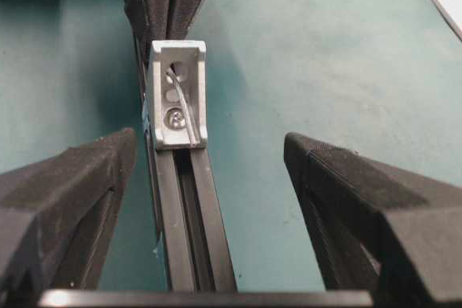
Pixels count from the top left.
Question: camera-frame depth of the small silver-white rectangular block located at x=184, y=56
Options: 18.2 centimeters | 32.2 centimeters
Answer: 18.2 centimeters

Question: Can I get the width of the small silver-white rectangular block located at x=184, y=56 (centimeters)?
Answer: 2.2 centimeters

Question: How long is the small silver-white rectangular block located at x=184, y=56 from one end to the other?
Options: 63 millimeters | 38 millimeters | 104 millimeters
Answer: 38 millimeters

